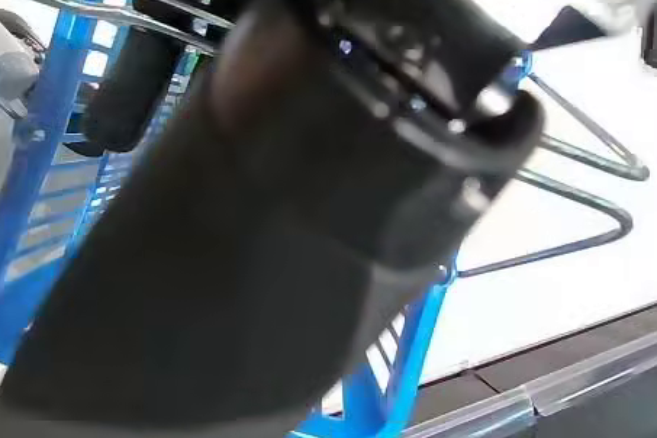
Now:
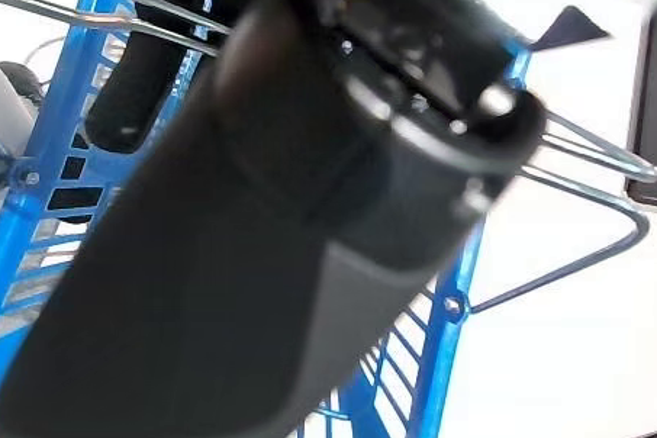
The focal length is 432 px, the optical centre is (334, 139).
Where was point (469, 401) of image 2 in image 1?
[484, 286]
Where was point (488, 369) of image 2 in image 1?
[500, 254]
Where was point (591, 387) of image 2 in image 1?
[613, 259]
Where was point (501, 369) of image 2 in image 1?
[514, 252]
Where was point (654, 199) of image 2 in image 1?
out of view
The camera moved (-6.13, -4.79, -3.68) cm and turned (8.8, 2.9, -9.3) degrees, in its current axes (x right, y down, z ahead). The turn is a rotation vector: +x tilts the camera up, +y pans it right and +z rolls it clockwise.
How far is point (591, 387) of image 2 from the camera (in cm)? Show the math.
Match in image 1: (613, 259)
Lens distortion: small
Without the rotation = (613, 259) rotated by (-8.8, -2.9, 9.3) degrees = (571, 374)
Parallax in x = 571 - 591 = -20 px
Pixels from centre = 571 - 334 = 237 px
Depth = (focal length × move right - pixels from centre × move ahead) / parallax = (432 × (-6.13) - 237 × (-3.68)) / (-20) = (-2648.16 - (-872.16)) / (-20) = -1776 / (-20) = 88.8 cm
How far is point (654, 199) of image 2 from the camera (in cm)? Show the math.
Match in image 1: out of view, so can't triangulate
Depth ≈ 87.9 cm
